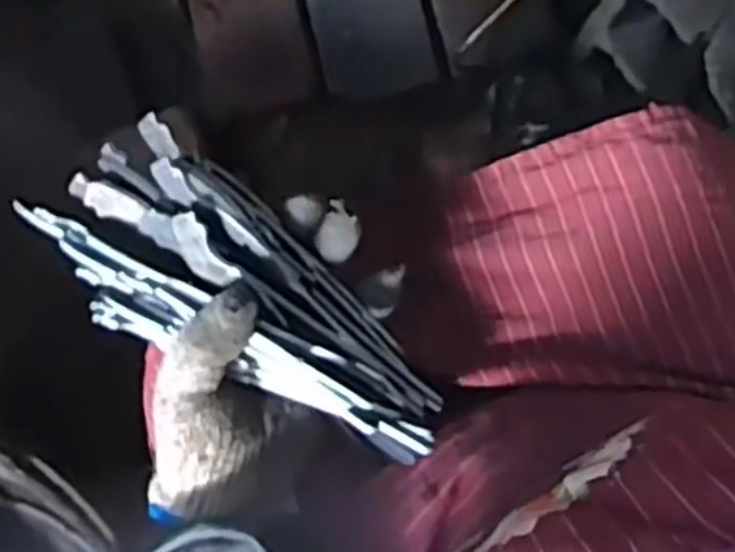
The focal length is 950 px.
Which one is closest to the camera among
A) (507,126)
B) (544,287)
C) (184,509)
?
(184,509)

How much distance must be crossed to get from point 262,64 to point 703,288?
58.5 cm

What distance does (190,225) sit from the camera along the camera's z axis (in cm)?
43.2

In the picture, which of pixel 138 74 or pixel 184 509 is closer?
pixel 184 509

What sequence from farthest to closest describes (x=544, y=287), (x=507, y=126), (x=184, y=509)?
(x=507, y=126) → (x=544, y=287) → (x=184, y=509)

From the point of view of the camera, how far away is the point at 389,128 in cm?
96.0

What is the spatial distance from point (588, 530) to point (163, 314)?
234mm

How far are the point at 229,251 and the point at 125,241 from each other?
5.5 cm

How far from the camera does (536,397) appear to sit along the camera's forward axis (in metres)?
0.484

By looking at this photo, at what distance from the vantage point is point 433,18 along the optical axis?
3.130 feet

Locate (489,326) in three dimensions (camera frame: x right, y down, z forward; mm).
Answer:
(66, 27, 523)

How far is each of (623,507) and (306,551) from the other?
0.224m

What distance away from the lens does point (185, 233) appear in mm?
434

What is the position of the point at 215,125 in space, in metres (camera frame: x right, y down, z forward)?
(-0.155, -0.153, 0.948)

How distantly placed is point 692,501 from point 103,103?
0.809 m

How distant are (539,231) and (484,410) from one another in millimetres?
100

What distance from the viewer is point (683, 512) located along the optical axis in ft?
0.963

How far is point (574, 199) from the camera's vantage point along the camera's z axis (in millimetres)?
508

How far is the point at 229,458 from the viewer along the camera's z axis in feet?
1.447

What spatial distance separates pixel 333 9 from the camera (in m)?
0.957

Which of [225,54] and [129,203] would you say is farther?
[225,54]

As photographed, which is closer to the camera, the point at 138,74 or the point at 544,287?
the point at 544,287

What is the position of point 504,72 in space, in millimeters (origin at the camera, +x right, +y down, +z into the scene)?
(136, -204, 948)
